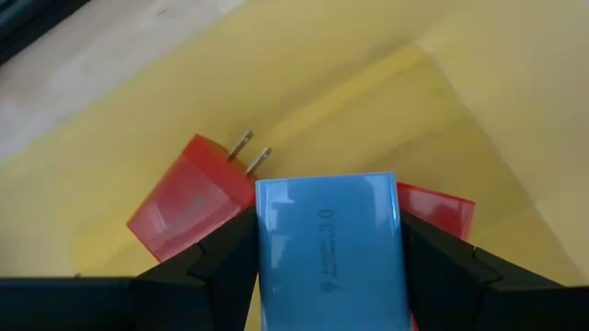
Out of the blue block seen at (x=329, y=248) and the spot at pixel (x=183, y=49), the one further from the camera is the spot at pixel (x=183, y=49).
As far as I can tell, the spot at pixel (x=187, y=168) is 13.5 cm from the camera.
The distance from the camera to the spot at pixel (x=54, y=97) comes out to 19.3 cm.
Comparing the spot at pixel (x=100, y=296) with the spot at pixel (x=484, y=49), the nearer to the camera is the spot at pixel (x=100, y=296).
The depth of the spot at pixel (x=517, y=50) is 13.9 cm.
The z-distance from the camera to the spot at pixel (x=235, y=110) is 16.5 cm.
